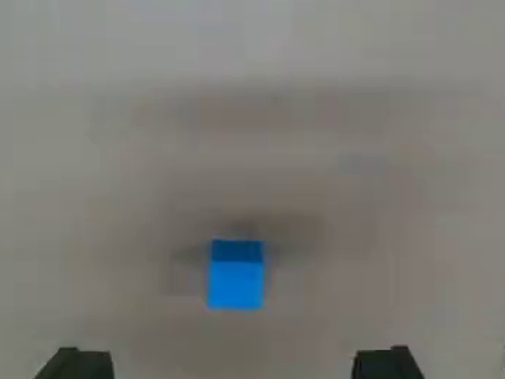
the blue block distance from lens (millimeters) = 372
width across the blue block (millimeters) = 35
